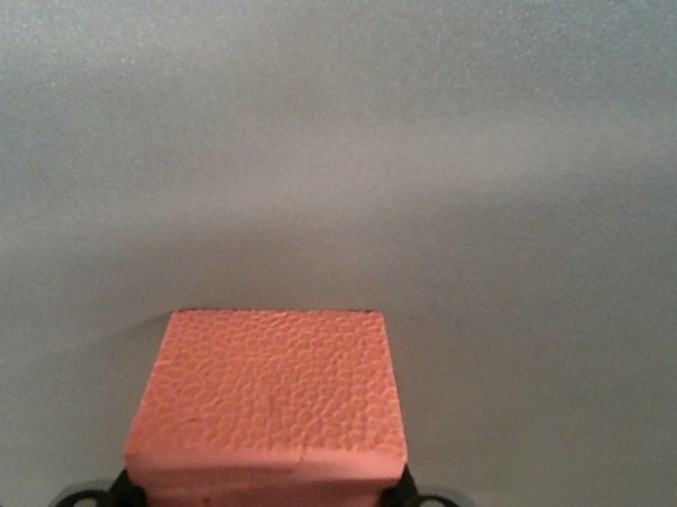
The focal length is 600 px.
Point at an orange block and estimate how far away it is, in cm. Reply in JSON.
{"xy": [267, 438], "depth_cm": 12.4}
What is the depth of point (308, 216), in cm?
15.6
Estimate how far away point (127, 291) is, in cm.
16.4
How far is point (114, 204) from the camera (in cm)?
15.5
